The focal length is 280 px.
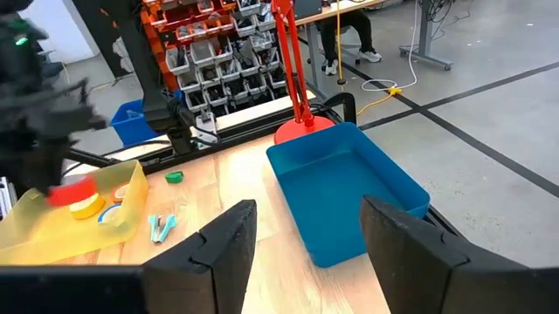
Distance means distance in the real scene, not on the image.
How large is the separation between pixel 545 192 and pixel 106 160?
188.0 cm

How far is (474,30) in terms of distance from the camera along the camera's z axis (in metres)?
3.388

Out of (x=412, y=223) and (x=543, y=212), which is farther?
(x=543, y=212)

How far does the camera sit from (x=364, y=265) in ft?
1.299

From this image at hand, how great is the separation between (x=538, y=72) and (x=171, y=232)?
306.1 centimetres

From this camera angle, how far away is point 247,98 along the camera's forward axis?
98.40 inches

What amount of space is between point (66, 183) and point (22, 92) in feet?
1.184

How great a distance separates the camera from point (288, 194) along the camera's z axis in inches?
21.43

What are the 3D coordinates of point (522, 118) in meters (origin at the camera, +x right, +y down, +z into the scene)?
(1.632, -0.267, 1.889)

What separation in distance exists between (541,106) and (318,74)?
5.717 feet

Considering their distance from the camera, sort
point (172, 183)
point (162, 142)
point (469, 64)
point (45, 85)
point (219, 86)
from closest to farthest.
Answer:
point (45, 85) → point (172, 183) → point (162, 142) → point (219, 86) → point (469, 64)

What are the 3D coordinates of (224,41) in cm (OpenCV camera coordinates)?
(-44.2, -93.0, 225.5)

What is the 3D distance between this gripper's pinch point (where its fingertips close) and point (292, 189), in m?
0.445

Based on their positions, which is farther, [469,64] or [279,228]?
[469,64]

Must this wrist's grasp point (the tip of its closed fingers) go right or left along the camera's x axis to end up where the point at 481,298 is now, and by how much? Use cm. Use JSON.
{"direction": "right", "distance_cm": 2.6}

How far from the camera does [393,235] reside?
8.0 cm

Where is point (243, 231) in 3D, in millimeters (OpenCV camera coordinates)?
(-11, 21, 81)

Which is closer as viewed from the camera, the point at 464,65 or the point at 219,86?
the point at 219,86

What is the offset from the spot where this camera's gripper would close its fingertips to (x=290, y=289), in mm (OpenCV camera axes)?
(3, 163, 282)

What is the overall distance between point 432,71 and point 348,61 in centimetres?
98.3

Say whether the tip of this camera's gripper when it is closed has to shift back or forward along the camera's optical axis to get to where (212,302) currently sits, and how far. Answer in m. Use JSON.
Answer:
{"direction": "back", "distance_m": 0.051}

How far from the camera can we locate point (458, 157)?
1715mm

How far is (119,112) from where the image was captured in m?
2.428

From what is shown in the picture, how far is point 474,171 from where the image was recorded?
62.90 inches

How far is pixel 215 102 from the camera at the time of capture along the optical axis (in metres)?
2.372

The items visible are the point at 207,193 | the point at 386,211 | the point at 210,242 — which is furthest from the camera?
the point at 207,193

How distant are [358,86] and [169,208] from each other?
8.400ft
